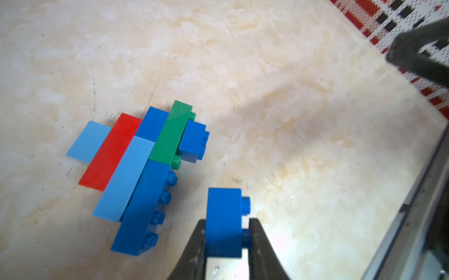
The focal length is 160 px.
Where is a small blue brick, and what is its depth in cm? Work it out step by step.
Pixel: (83, 150)
Endpoints: (79, 135), (98, 148)
Size in pixels = √((98 - 79)² + (148 - 135)²) = 23 px
Physical size ≈ 1.9 cm
Distance = focal length × physical size / size in pixels = 160 × 1.9 / 23 = 13.2 cm
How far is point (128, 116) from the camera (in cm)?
14.7
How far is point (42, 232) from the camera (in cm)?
12.4
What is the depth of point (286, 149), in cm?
21.4
